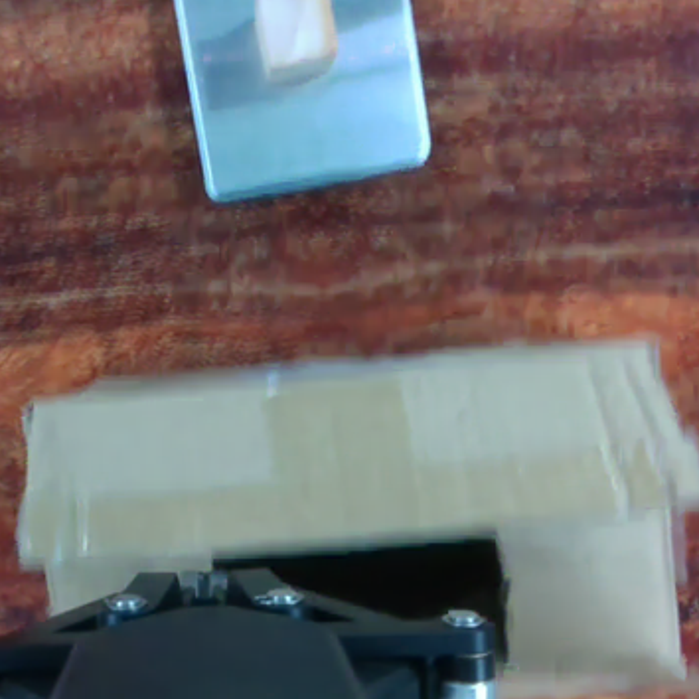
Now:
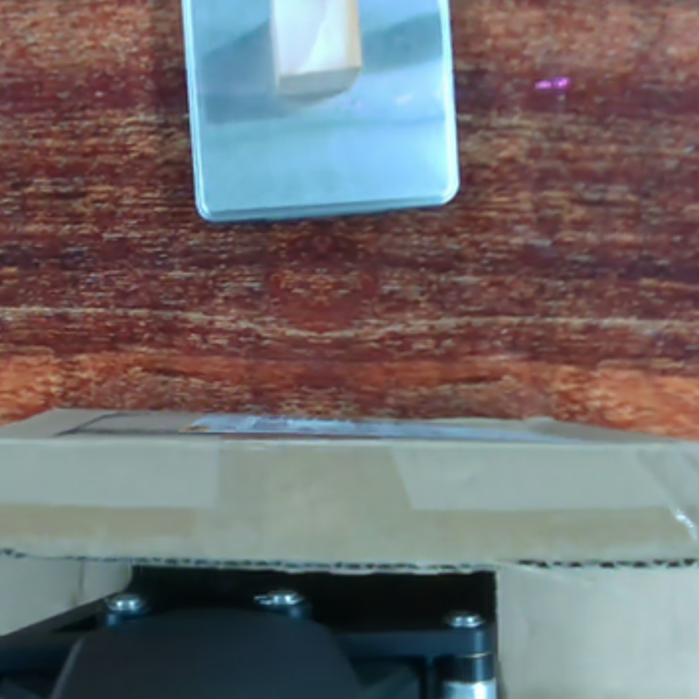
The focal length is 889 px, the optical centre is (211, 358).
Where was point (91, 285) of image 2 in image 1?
[121, 268]
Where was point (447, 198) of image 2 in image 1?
[422, 159]
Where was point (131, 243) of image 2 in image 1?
[152, 228]
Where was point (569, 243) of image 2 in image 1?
[530, 187]
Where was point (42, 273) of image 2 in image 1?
[77, 263]
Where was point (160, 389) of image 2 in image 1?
[191, 350]
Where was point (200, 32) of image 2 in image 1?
[194, 30]
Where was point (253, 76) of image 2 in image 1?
[245, 65]
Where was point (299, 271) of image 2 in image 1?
[300, 237]
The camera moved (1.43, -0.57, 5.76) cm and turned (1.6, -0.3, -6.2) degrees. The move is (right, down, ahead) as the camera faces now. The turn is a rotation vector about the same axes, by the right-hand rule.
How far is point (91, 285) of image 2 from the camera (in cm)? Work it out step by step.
In image 1: (121, 268)
Lens distortion: small
Without the rotation = (121, 268) rotated by (-1.6, 0.3, 6.2) degrees = (135, 284)
Parallax in x = 135 - 91 = 44 px
Pixels from centre = 135 - 211 = -76 px
Depth = (focal length * move right - pixels from centre * move ahead) / parallax = (889 * 1.43 - (-76) * 5.76) / 44 = (1271.27 - (-437.76)) / 44 = 1709.03 / 44 = 38.8 cm
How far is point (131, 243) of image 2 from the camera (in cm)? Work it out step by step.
In image 1: (152, 228)
Lens distortion: small
Without the rotation = (152, 228) rotated by (-1.6, 0.3, 6.2) degrees = (170, 248)
Parallax in x = 170 - 131 = 39 px
Pixels from centre = 170 - 211 = -41 px
Depth = (focal length * move right - pixels from centre * move ahead) / parallax = (889 * 1.43 - (-41) * 5.76) / 39 = (1271.27 - (-236.16)) / 39 = 1507.43 / 39 = 38.7 cm
